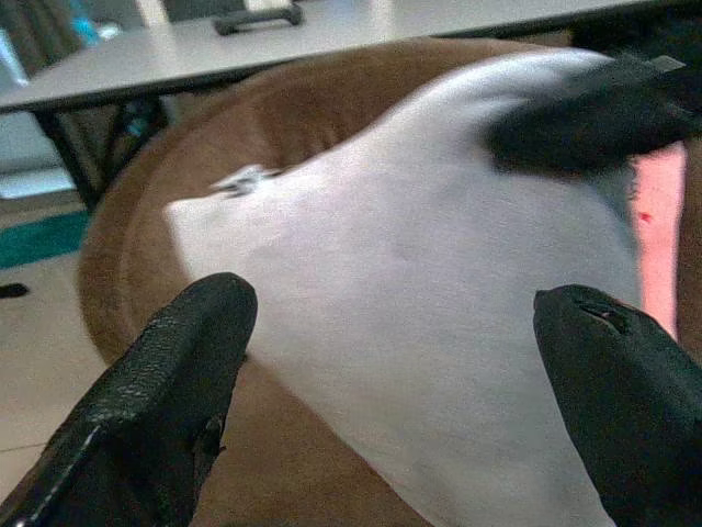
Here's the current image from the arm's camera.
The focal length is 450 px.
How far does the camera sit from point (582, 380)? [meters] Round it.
0.08 m
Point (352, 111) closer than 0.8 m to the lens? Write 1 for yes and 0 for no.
1
